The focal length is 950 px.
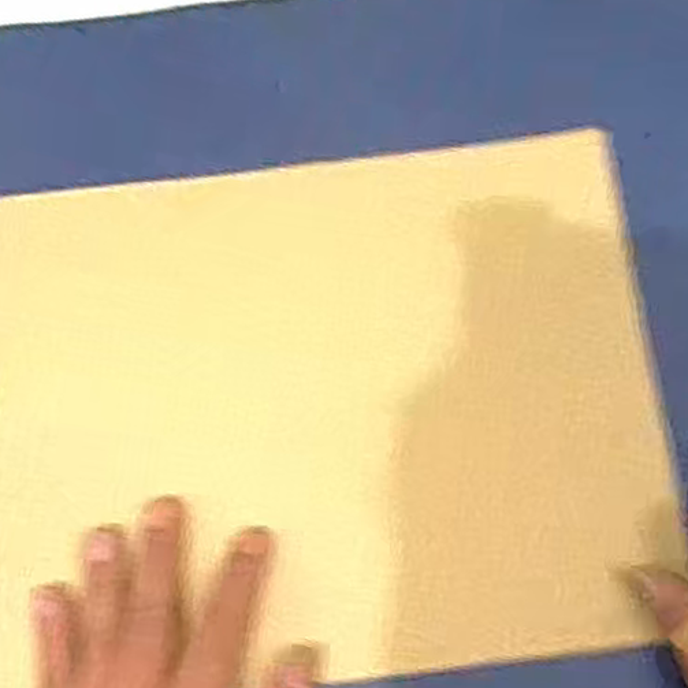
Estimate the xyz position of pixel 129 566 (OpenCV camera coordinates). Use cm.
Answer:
(-8.9, 9.3, 39.5)

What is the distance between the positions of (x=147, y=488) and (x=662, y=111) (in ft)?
1.16

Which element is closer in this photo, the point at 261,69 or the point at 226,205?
the point at 226,205

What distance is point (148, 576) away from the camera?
0.39 metres

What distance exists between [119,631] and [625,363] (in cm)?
24.5

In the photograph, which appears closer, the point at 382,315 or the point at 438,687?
the point at 438,687

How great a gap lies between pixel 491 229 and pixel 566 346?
68 millimetres

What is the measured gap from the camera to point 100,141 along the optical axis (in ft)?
1.89

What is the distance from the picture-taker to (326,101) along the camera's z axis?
0.55 metres

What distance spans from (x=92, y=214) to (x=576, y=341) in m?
0.23

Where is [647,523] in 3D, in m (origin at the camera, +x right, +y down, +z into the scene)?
(0.131, 0.078, 0.400)

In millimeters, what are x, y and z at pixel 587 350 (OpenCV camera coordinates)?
(112, 3, 429)

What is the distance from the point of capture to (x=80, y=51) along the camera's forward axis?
54.2 centimetres

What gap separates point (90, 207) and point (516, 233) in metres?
0.20

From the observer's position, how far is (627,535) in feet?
1.32

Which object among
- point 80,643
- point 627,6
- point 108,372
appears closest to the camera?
point 80,643

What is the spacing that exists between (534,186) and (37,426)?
0.838 feet

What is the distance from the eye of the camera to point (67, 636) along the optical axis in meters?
0.39

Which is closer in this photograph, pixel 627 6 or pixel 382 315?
pixel 382 315

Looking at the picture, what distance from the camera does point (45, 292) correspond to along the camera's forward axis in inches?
17.42

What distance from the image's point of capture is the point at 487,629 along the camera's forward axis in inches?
15.70

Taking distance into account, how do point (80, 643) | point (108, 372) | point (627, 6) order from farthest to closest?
point (627, 6) → point (108, 372) → point (80, 643)

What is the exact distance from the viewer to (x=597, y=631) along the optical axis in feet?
1.27
